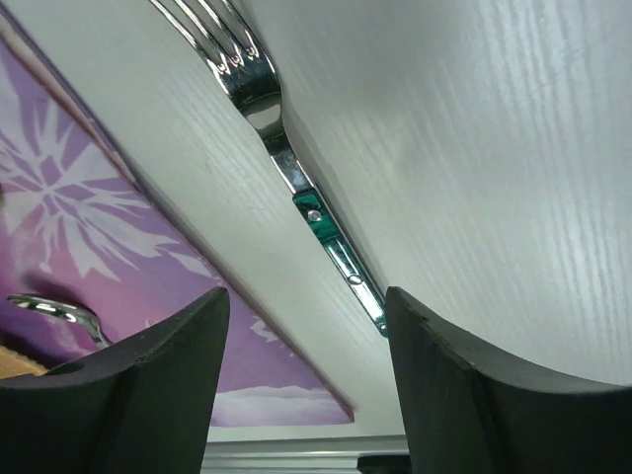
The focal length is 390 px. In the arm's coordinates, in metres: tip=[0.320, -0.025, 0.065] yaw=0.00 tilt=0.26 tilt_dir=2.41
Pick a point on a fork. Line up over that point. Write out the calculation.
Fork: at (240, 64)
Where the gripper would land: (325, 224)
Gap right in the image ≈ -0.035 m
Gap up in the image ≈ 0.068 m
Image right, in the arm's axes = (cos(yaw), sin(yaw)) = (cos(0.00), sin(0.00)) = (1.000, 0.000)
Image up, in the arm's axes = (-sin(yaw), cos(yaw)) = (0.000, 1.000)
Move = gap right × image right + gap up × image up = -0.035 × (1.000, 0.000) + 0.068 × (0.000, 1.000) = (-0.035, 0.068) m
New position = tip + move = (0.320, -0.025) + (-0.035, 0.068) = (0.285, 0.043) m
Distance to move = √((-0.035)² + 0.068²) = 0.076 m
Lined up before the move (within 0.02 m)? 0.076 ≥ 0.02, so no
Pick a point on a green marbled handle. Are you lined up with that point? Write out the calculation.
Green marbled handle: at (310, 202)
Where the gripper would land: (325, 224)
Gap right in the image ≈ -0.007 m
Gap up in the image ≈ 0.012 m
Image right, in the arm's axes = (cos(yaw), sin(yaw)) = (cos(0.00), sin(0.00)) = (1.000, 0.000)
Image up, in the arm's axes = (-sin(yaw), cos(yaw)) = (0.000, 1.000)
Move = gap right × image right + gap up × image up = -0.007 × (1.000, 0.000) + 0.012 × (0.000, 1.000) = (-0.007, 0.012) m
New position = tip + move = (0.320, -0.025) + (-0.007, 0.012) = (0.313, -0.013) m
Distance to move = √((-0.007)² + 0.012²) = 0.014 m
Lined up (within 0.02 m)? 0.014 < 0.02, so yes
